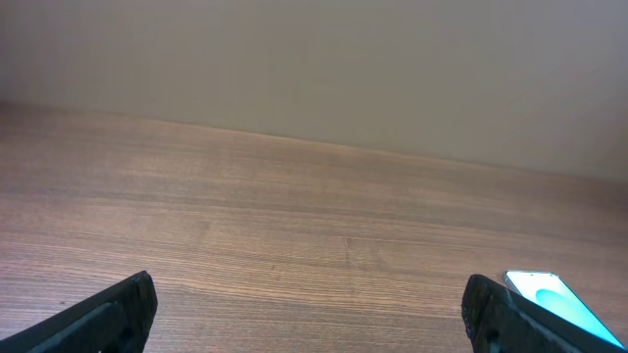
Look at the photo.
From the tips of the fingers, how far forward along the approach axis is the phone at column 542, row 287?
190 millimetres.

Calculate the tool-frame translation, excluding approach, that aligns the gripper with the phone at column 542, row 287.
253 millimetres to the right, 192 millimetres down.

